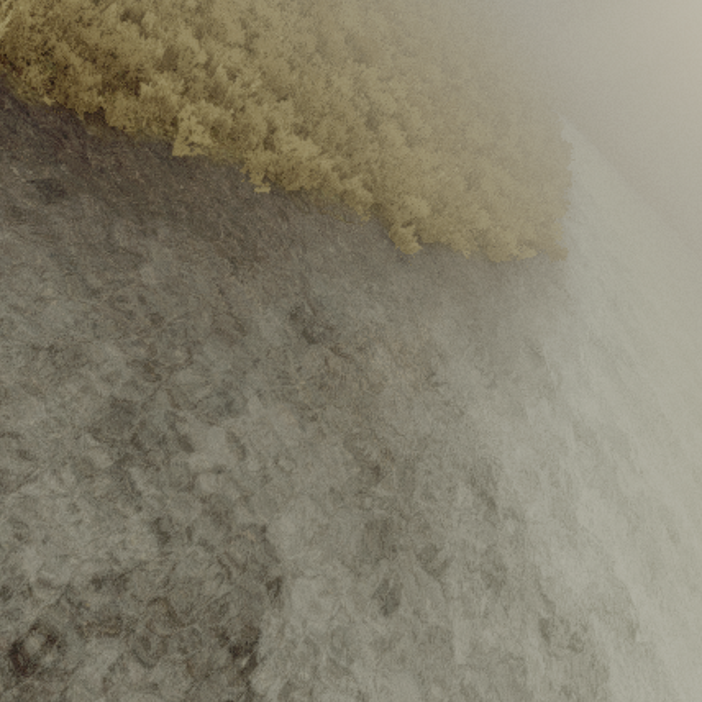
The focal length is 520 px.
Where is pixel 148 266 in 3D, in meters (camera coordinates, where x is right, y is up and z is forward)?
(-2.03, 0.83, 5.18)

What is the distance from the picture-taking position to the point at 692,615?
10.5 m

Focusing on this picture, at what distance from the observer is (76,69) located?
5.18 m

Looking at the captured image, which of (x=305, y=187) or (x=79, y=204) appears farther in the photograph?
(x=305, y=187)

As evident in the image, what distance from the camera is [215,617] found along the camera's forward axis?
3835 mm

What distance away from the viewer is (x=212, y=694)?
3534mm

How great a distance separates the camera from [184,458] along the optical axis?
4364 mm

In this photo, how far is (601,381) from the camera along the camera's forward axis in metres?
13.9

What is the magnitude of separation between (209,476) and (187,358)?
3.88ft

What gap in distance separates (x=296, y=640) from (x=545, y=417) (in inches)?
290

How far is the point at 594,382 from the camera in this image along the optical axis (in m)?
13.4

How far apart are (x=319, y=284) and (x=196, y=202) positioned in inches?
73.5

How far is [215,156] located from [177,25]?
2.02 meters

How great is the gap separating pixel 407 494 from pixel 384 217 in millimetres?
5285

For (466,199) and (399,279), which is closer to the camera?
(399,279)

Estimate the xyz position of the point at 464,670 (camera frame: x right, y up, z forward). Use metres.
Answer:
(1.20, -3.38, 5.38)

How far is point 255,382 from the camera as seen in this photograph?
5.38 metres

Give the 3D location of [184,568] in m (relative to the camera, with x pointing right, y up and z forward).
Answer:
(-1.30, -1.69, 3.86)

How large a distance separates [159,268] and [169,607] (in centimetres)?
323

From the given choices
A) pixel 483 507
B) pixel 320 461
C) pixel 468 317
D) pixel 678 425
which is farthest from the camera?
pixel 678 425

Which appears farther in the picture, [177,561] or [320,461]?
[320,461]

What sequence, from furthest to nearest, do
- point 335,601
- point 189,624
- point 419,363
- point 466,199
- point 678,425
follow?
point 678,425 → point 466,199 → point 419,363 → point 335,601 → point 189,624

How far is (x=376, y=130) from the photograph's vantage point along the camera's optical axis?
1077 centimetres
